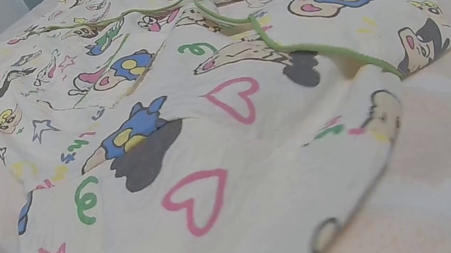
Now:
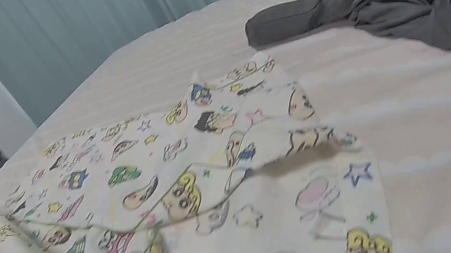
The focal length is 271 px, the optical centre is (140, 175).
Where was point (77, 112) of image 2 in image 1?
out of view
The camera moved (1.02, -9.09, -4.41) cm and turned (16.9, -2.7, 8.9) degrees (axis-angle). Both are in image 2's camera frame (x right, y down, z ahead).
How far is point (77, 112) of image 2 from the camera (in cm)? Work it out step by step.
Match in image 1: out of view, so can't triangulate
Depth ≈ 81.5 cm
